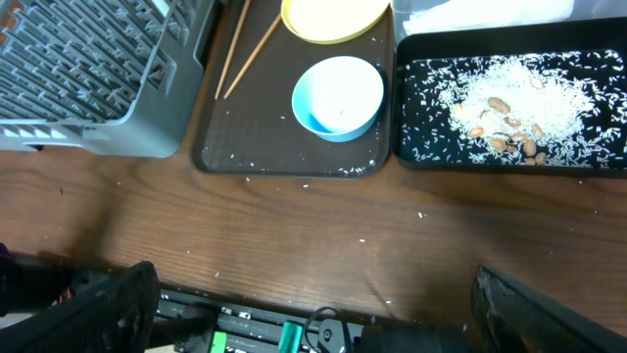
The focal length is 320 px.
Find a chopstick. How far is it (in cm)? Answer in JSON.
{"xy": [275, 24], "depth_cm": 55.2}
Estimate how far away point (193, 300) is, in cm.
41.1
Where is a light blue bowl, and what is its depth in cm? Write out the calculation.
Position in the image: (338, 89)
Opposite edges: (318, 135), (357, 58)
Size in the image = √((357 − 318)² + (135 − 58)²) = 86 px
True size ≈ 11.4 cm
Distance from the camera = focal length × true size ÷ size in the image = 320 × 11.4 ÷ 86 = 42.4 cm
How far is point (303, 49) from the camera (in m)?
0.516
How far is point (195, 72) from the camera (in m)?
0.545
